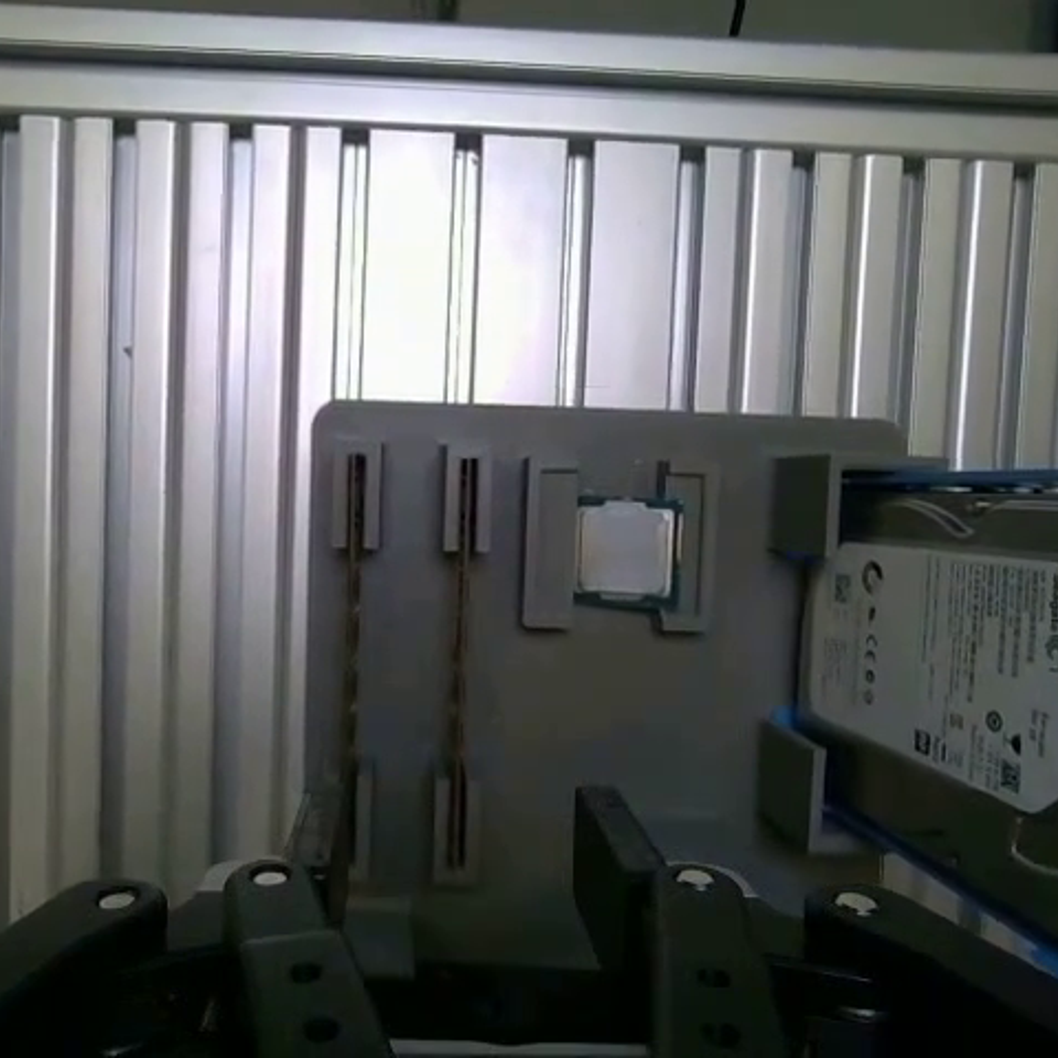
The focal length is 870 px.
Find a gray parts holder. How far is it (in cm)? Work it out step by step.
Position in the image: (642, 704)
Endpoints: (308, 678), (792, 694)
Apparent size = sqrt((792 - 308)**2 + (694 - 678)**2) = 484 px
Real size ~ 17.0 cm
Depth = focal length * real size / apparent size = 870 * 17.0 / 484 = 30.6 cm
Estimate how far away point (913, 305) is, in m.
0.309
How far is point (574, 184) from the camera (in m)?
0.303
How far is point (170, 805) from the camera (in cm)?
31.0
